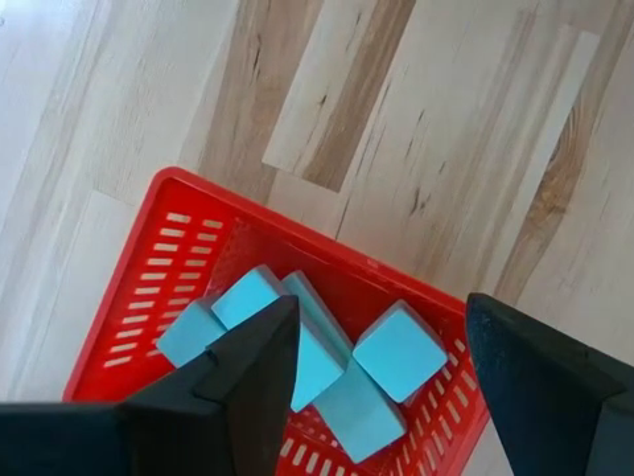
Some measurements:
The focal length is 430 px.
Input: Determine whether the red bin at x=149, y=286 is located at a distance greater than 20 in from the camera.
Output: no
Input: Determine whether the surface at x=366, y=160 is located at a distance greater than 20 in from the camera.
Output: no
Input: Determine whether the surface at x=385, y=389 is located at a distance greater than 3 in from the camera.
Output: yes
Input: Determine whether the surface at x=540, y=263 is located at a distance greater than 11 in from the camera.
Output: no
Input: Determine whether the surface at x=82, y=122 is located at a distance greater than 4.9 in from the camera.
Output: yes
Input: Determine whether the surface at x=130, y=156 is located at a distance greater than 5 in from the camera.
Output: yes
